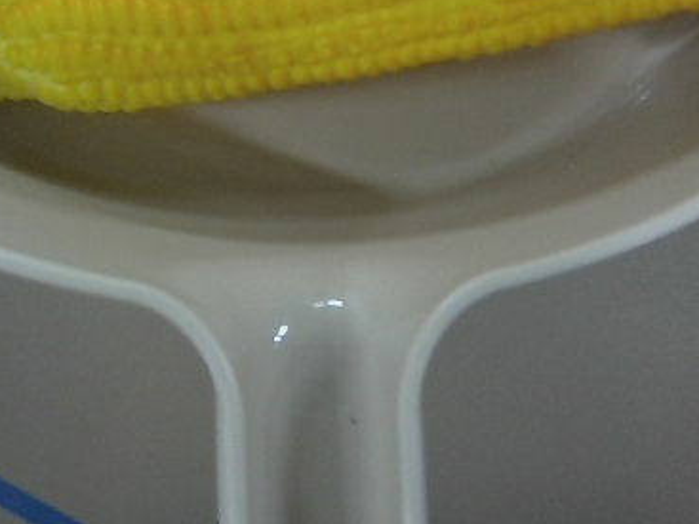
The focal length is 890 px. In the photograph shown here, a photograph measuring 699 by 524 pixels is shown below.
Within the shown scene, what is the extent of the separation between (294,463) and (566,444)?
293 mm

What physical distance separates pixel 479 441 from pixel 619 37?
24.4 centimetres

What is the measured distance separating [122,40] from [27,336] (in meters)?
0.28

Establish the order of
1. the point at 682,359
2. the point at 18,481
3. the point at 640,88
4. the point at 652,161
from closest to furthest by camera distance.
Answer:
the point at 652,161 → the point at 640,88 → the point at 18,481 → the point at 682,359

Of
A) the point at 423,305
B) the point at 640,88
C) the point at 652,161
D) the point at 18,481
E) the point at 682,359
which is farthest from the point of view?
the point at 682,359

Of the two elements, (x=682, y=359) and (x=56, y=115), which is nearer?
(x=56, y=115)

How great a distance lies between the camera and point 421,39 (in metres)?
0.14

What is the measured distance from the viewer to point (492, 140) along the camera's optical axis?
0.17m

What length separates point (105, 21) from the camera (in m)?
0.14

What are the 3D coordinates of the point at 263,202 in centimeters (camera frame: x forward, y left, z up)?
(16.0, 1.6, 1.1)

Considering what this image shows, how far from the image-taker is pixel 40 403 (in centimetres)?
37.4

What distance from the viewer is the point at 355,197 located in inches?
6.52

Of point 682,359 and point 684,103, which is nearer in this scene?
point 684,103

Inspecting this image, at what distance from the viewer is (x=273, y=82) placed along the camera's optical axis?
0.15 m

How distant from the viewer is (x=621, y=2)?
14.2 cm

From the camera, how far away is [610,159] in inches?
5.98

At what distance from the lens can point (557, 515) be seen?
38.1cm

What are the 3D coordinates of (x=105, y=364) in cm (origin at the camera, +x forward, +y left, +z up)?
(38.2, 10.7, -4.5)

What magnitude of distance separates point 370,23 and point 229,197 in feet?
0.14

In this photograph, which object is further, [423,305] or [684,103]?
[684,103]

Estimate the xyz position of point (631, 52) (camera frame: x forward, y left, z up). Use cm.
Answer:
(17.3, -5.3, 4.0)

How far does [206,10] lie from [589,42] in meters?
0.08
